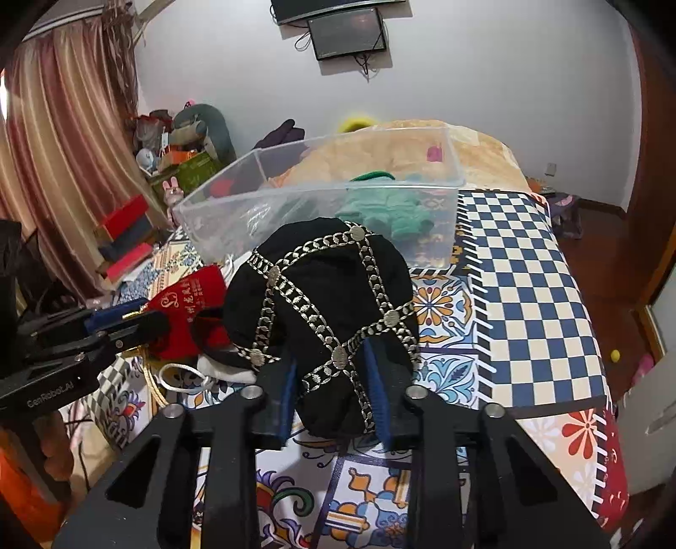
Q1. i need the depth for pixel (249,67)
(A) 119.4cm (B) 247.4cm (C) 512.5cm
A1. (A) 119.4cm

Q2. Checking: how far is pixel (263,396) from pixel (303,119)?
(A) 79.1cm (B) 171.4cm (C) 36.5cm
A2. (B) 171.4cm

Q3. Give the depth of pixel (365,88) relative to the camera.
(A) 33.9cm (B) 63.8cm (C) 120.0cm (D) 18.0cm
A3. (C) 120.0cm

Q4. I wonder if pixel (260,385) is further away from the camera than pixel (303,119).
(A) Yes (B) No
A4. (B) No

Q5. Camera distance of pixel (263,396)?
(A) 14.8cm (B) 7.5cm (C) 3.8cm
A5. (B) 7.5cm

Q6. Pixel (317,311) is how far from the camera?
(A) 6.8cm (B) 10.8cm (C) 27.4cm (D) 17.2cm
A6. (B) 10.8cm

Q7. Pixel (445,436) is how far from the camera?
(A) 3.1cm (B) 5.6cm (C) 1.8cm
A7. (B) 5.6cm

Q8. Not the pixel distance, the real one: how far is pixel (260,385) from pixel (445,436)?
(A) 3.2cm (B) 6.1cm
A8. (B) 6.1cm

